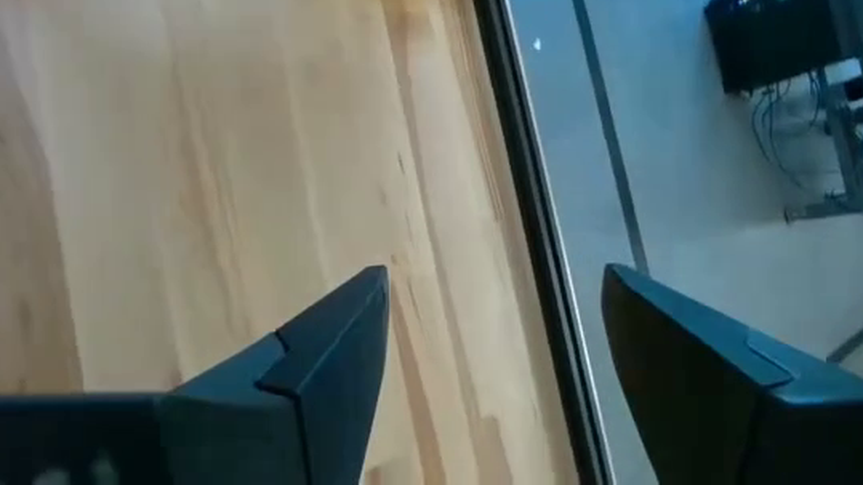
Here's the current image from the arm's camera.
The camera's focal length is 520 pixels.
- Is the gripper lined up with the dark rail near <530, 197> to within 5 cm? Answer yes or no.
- No
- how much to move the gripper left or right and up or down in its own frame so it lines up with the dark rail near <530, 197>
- Move 5.6 cm right and 10.2 cm down.
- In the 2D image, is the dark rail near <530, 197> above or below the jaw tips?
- In the 2D image, the dark rail near <530, 197> is above the jaw tips.
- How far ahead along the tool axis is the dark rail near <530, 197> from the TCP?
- I'd say 32.5 cm.
